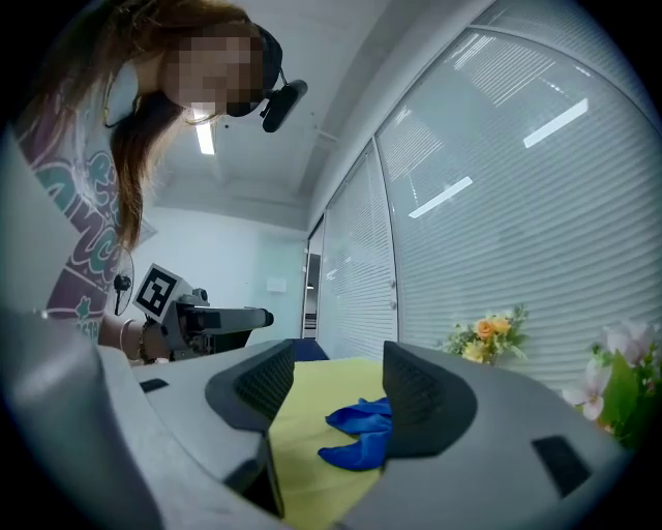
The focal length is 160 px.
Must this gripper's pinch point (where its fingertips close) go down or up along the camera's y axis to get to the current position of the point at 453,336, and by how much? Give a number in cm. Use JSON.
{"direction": "down", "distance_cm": 13.8}

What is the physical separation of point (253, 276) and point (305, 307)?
3.074 ft

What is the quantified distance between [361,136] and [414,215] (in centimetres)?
116.4

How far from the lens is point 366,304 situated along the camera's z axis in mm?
838

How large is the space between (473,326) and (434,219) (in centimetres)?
38.4

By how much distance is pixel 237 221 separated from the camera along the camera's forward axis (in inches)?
93.88

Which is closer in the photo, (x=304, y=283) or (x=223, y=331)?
(x=223, y=331)

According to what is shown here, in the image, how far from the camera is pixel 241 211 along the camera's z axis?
8.051 feet

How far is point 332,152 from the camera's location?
2080mm

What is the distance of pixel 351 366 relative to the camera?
560 mm

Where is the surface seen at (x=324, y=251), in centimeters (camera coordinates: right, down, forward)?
(-10.0, -15.4, 175.0)

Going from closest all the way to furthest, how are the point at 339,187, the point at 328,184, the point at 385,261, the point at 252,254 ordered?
the point at 385,261 → the point at 339,187 → the point at 328,184 → the point at 252,254

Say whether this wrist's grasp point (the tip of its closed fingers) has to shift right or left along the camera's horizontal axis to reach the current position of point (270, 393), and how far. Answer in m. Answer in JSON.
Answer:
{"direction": "left", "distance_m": 0.026}

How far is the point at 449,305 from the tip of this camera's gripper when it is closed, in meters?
0.485

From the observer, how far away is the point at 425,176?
1.833 feet

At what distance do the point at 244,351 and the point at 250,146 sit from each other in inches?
117.76

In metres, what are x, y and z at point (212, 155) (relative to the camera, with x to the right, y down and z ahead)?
(-1.899, -1.718, 1.813)

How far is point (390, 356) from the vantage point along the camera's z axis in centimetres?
8.0

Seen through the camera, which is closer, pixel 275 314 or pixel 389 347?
pixel 389 347

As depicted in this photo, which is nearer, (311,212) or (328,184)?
(328,184)

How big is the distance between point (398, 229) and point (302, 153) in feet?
7.355

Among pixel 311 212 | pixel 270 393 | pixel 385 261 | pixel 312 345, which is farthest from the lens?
pixel 311 212

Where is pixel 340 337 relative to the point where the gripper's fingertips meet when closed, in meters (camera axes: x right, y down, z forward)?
(0.061, 0.463, 0.941)

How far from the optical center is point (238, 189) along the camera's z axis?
2529 mm

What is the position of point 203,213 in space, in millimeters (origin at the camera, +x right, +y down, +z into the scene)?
(-2239, -881, 2186)

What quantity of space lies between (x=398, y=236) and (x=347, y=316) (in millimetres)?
618

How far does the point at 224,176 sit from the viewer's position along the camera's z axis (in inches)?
92.23
